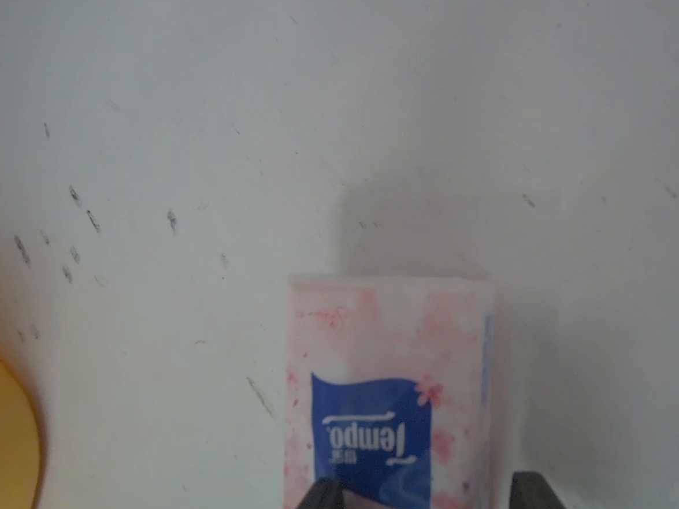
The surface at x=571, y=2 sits 0.093 metres from the camera.
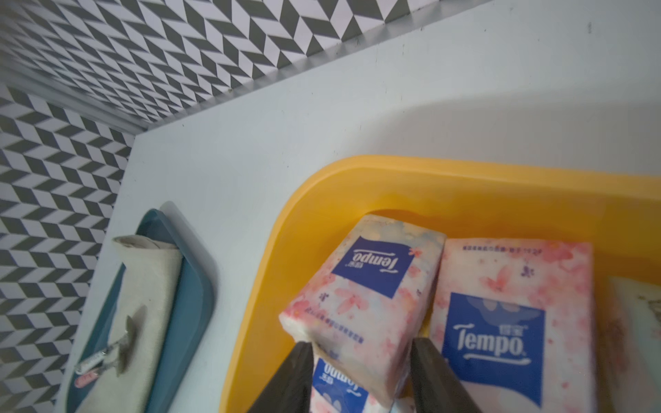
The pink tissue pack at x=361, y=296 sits 0.096 metres from the camera.
